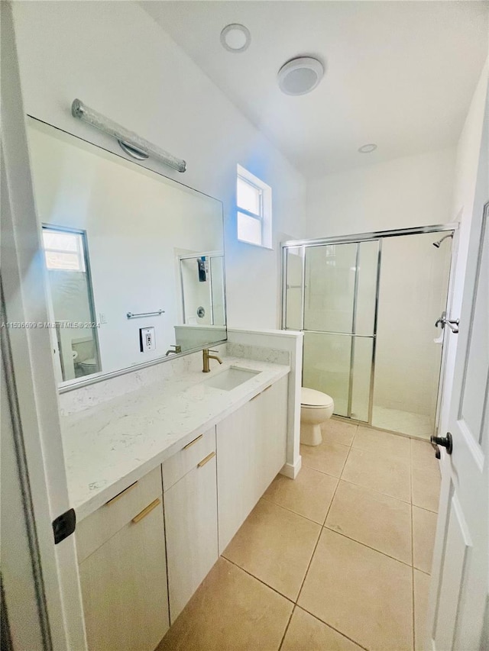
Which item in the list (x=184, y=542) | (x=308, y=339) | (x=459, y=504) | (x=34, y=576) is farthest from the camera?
(x=308, y=339)

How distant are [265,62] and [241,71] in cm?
16

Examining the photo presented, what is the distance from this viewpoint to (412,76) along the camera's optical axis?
1.65 m

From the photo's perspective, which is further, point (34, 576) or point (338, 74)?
point (338, 74)

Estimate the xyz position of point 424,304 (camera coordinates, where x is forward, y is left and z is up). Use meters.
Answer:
(2.77, -2.01, 0.23)

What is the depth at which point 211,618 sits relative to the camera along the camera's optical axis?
1098 millimetres

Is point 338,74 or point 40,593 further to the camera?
point 338,74

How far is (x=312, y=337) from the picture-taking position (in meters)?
3.03

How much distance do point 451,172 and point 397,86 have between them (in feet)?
4.09

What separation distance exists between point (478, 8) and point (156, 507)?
270 centimetres

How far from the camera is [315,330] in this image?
3006 mm

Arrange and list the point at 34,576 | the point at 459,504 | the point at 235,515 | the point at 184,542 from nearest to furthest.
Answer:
the point at 34,576
the point at 459,504
the point at 184,542
the point at 235,515

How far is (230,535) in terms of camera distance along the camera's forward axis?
1.31 m

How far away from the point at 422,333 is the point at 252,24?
2983mm

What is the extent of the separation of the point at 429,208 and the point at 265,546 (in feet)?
10.8

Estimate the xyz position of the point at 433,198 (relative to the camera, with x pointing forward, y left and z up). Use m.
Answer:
(2.57, -1.96, 1.31)

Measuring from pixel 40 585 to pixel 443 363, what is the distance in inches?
108

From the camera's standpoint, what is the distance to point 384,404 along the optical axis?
3064 mm

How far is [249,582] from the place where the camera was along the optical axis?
1231 mm

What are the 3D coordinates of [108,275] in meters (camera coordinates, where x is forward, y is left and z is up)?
(1.29, 0.71, 0.26)

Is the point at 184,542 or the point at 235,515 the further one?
the point at 235,515

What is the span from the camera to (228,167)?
1.96m

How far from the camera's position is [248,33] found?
4.50ft
